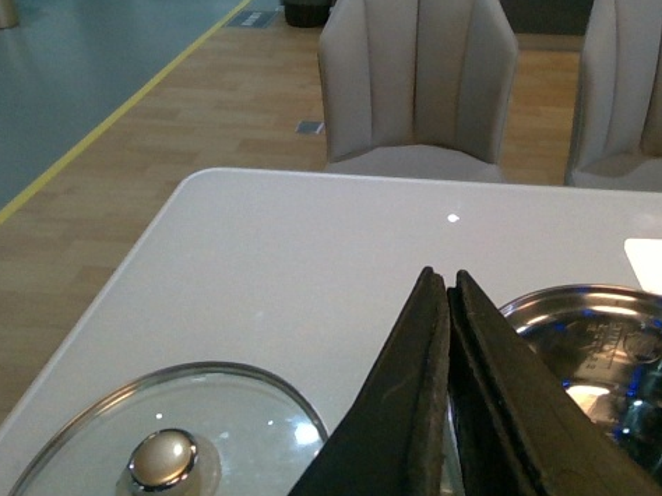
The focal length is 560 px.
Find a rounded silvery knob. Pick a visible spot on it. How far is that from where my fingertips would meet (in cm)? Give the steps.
Where the fingertips would meet: pixel (442, 288), depth ≈ 10.2 cm
Rounded silvery knob: pixel (164, 458), depth ≈ 37.5 cm
Ahead = object depth − fingertip depth = 37.5 − 10.2 = 27.3 cm
Right of the fingertips ≈ -16.4 cm
Down from the fingertips ≈ 17.4 cm
Total distance = √(ahead² + right² + down²) = √(27.3² + (-16.4)² + 17.4²) = 36.3 cm
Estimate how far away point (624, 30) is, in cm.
135.2
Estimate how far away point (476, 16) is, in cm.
135.5
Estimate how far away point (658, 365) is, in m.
0.397
